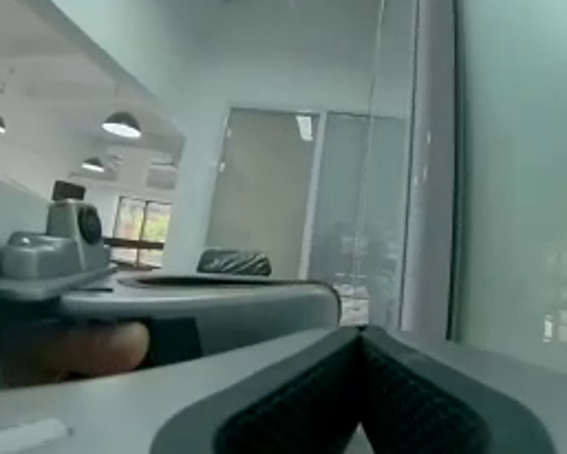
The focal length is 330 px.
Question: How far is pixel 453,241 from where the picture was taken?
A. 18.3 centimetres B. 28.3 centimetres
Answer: B

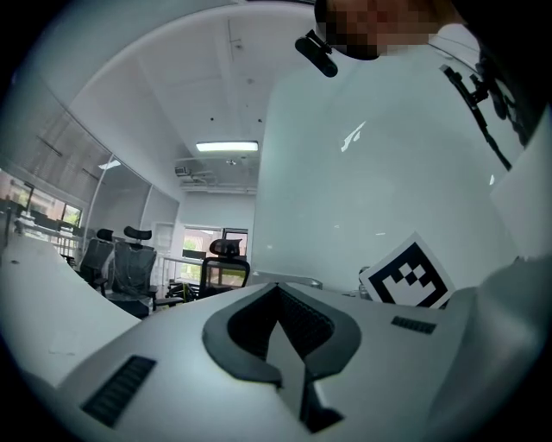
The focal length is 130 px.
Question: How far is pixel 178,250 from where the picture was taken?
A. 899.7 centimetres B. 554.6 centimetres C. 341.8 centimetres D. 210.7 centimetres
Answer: C

